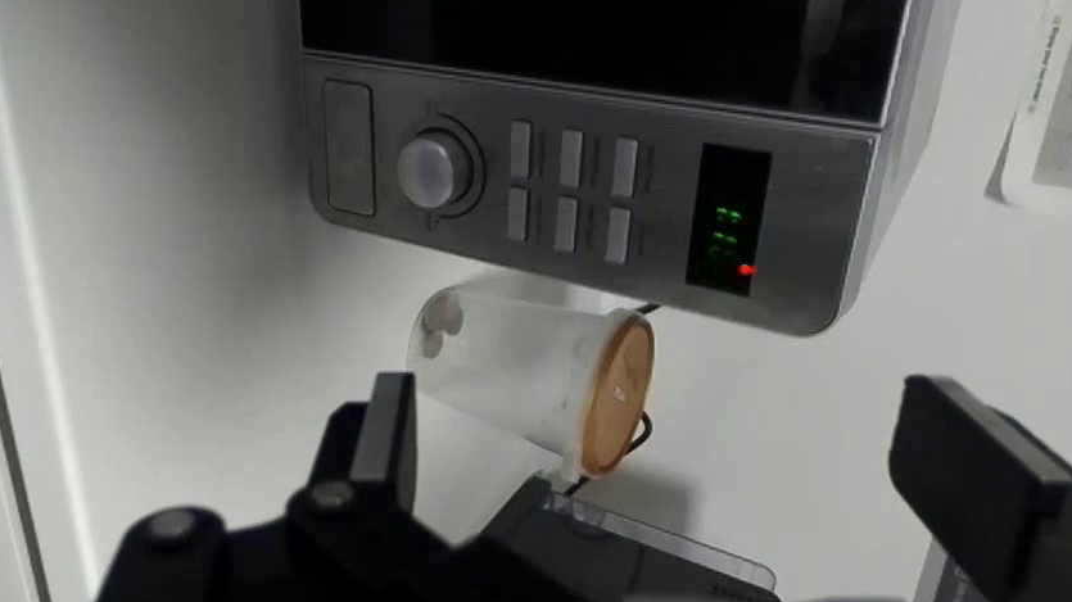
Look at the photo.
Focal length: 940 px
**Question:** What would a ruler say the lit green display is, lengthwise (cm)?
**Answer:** 4.9 cm

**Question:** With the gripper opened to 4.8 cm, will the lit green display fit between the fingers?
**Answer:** yes

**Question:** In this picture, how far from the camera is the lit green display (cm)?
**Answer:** 31.3 cm

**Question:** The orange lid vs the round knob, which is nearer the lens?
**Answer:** the round knob

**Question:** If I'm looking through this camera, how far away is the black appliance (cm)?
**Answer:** 75.5 cm

